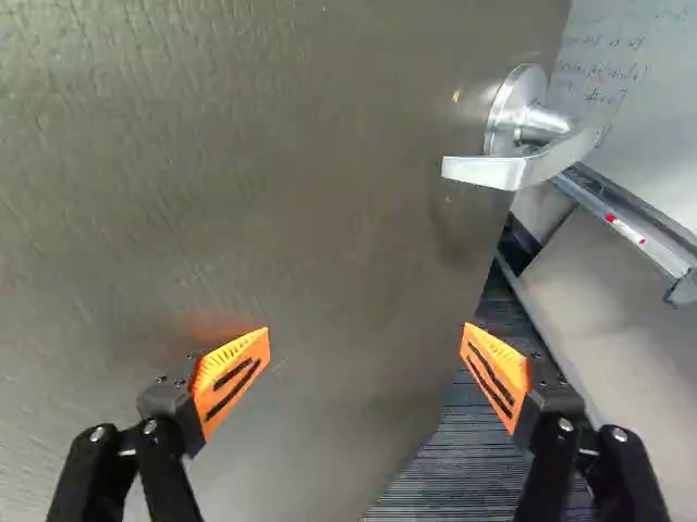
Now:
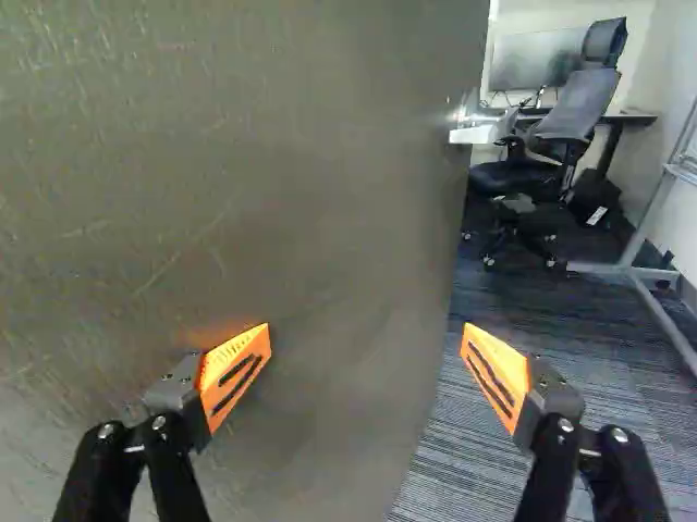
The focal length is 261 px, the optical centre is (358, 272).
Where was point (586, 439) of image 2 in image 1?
on the gripper
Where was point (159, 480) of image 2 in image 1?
on the gripper
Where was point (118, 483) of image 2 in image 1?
on the gripper
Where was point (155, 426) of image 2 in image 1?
on the gripper
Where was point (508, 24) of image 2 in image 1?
out of view
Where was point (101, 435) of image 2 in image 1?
on the gripper
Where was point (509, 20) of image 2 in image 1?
out of view
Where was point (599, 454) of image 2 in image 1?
on the gripper
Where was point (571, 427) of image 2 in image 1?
on the gripper
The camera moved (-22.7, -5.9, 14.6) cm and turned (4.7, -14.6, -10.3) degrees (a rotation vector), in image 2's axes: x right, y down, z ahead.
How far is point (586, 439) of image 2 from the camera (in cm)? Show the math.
In image 1: it moves with the camera, so can't triangulate
Depth by eye ~ 10.1 cm
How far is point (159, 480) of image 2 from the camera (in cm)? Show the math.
In image 1: it moves with the camera, so can't triangulate
Depth by eye ~ 8.3 cm
